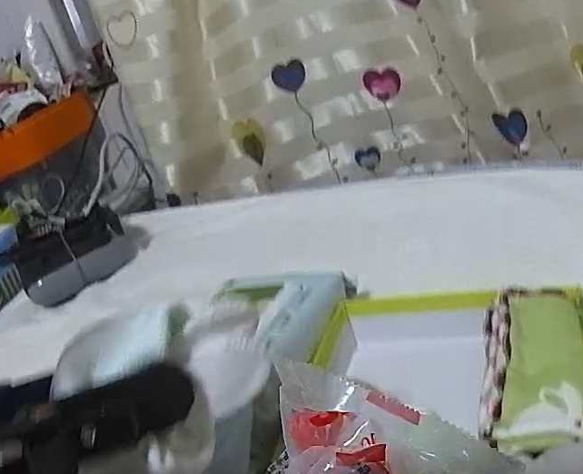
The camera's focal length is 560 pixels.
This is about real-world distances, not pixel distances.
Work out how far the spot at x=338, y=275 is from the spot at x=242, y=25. 19.5 inches
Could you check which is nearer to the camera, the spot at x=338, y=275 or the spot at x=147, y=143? the spot at x=338, y=275
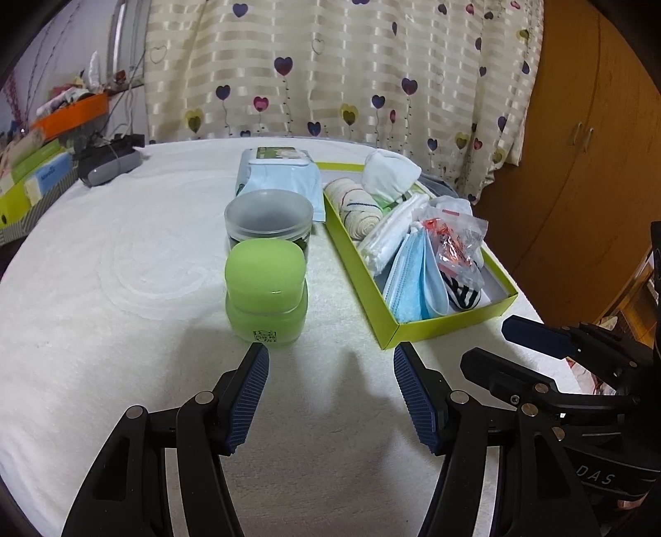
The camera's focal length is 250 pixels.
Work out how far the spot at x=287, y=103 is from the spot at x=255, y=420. 31.9 inches
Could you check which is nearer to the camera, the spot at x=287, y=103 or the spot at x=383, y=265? the spot at x=383, y=265
